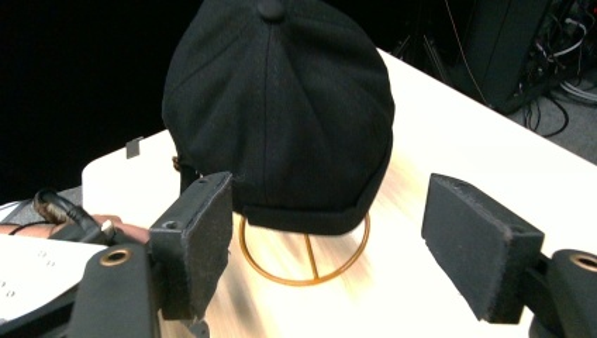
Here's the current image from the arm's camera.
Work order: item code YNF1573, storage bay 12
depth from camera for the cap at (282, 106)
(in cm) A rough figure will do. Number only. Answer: 17
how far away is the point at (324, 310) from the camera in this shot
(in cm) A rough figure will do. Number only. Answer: 30
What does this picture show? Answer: A gripper's view of a black cap resting on a round-based gold wire stand on a light table.
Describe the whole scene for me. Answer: A black baseball-style cap sits on a gold wire stand on a pale tabletop, with dark gripper fingers on either side in the foreground. The background is mostly dark, with some cables at the upper right. Part of a white object and a black cable show at the left edge.
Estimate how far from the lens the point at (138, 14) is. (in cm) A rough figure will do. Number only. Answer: 93
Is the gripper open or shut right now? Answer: The gripper is open.
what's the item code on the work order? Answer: YNF1573
